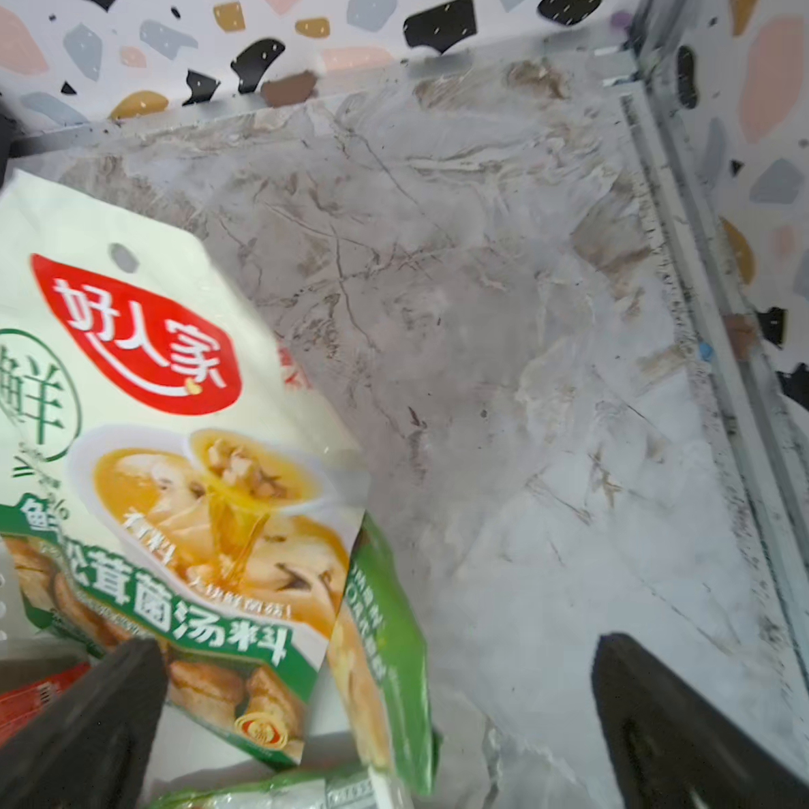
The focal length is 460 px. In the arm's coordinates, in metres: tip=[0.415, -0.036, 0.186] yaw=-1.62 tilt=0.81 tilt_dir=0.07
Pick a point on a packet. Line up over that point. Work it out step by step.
Packet: at (173, 472)
Spot straight below the gripper: (402, 627)
Gap right in the image ≈ -0.083 m
Gap up in the image ≈ 0.047 m
Image right, in the arm's axes = (cos(yaw), sin(yaw)) = (cos(-1.62), sin(-1.62)) = (-0.049, -0.999)
Image up, in the arm's axes = (-sin(yaw), cos(yaw)) = (0.999, -0.049)
Move = gap right * image right + gap up * image up = -0.083 * (-0.049, -0.999) + 0.047 * (0.999, -0.049) = (0.051, 0.081) m
Goal = tip + move = (0.415, -0.036) + (0.051, 0.081) = (0.466, 0.045) m
Distance to move = sqrt(0.051^2 + 0.081^2) = 0.096 m
Lined up before the move (within 0.02 m)? 0.096 >= 0.02, so no
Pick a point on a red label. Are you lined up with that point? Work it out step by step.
Red label: at (150, 344)
Spot straight below the gripper: (402, 627)
Gap right in the image ≈ -0.078 m
Gap up in the image ≈ 0.079 m
Image right, in the arm's axes = (cos(yaw), sin(yaw)) = (cos(-1.62), sin(-1.62)) = (-0.049, -0.999)
Image up, in the arm's axes = (-sin(yaw), cos(yaw)) = (0.999, -0.049)
Move = gap right * image right + gap up * image up = -0.078 * (-0.049, -0.999) + 0.079 * (0.999, -0.049) = (0.083, 0.074) m
Goal = tip + move = (0.415, -0.036) + (0.083, 0.074) = (0.498, 0.038) m
Distance to move = sqrt(0.083^2 + 0.074^2) = 0.111 m
Lined up (within 0.02 m)? 0.111 >= 0.02, so no
